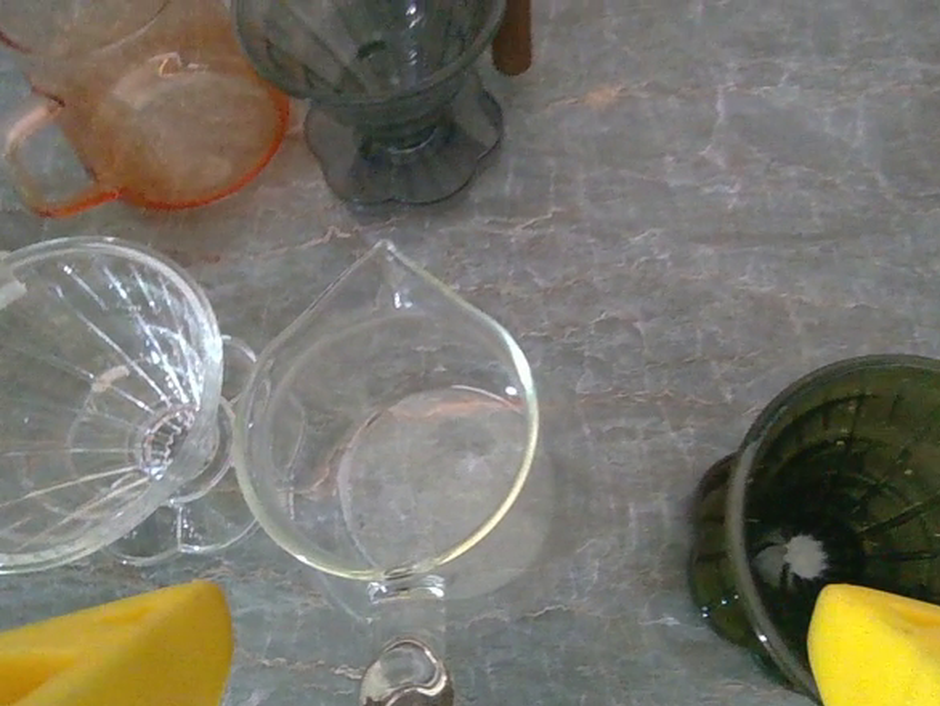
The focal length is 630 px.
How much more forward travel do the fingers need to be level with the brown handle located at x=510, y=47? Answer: 26.4 centimetres
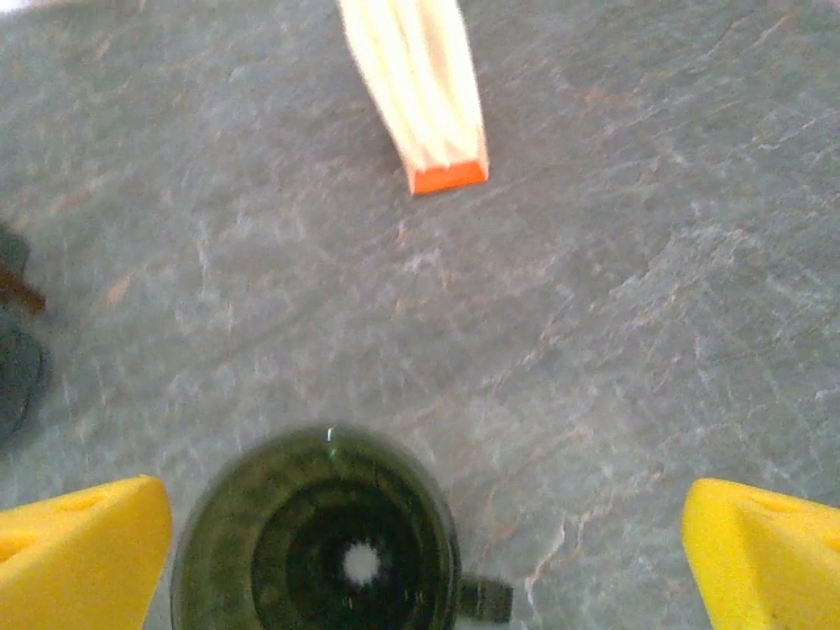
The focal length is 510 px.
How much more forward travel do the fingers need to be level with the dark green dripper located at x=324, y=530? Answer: 11.1 centimetres
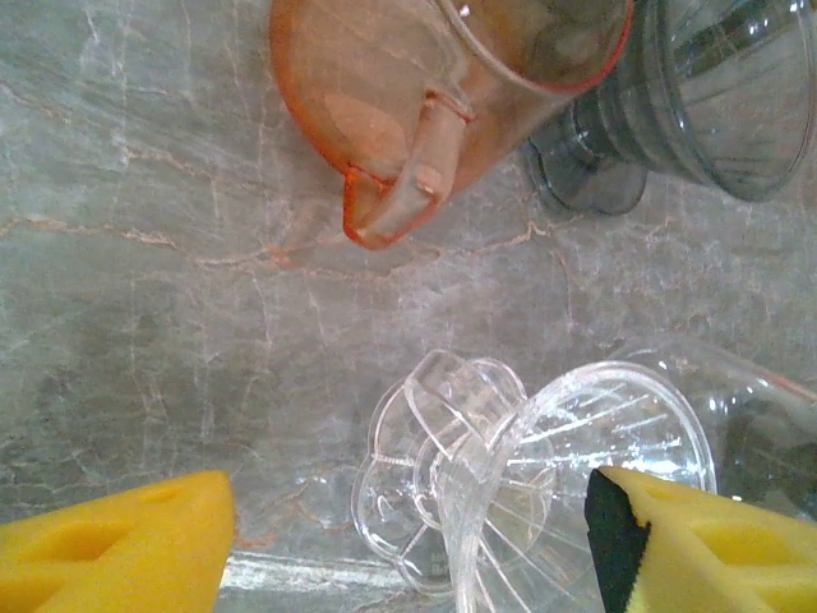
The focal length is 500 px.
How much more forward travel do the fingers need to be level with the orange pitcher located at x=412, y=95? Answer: 8.1 centimetres
